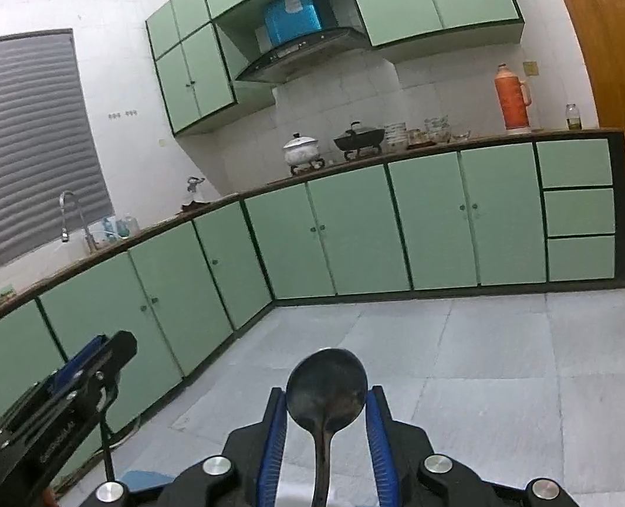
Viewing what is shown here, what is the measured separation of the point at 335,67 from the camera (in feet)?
7.22

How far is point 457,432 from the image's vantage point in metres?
0.93

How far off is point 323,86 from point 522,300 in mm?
1824

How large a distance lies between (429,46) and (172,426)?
7.512ft

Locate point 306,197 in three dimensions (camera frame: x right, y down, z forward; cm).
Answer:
(-3.4, -31.5, 201.8)

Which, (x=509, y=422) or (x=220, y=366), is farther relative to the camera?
(x=220, y=366)

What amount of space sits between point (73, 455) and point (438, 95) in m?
2.67

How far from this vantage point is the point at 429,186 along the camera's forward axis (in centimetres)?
167.2

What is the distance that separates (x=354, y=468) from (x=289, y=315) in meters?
1.35

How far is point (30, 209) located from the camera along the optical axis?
1.51m

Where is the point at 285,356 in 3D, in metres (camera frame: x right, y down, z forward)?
(-0.135, 0.502, 1.721)

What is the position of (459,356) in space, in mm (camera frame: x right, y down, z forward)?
(584, 397, 1299)

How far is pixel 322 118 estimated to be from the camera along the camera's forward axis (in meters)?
2.38

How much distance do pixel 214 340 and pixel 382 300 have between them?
0.97 metres

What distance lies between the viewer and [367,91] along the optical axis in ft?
7.09

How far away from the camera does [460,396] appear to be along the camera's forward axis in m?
1.08

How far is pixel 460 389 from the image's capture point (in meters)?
1.11

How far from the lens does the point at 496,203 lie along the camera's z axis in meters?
1.53

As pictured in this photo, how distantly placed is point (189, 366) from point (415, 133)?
1675 mm

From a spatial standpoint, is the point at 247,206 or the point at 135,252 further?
the point at 247,206

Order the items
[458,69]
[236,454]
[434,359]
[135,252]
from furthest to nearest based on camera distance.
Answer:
[458,69] → [135,252] → [434,359] → [236,454]

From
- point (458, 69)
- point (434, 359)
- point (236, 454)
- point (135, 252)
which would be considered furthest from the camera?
point (458, 69)

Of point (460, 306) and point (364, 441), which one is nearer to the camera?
point (364, 441)
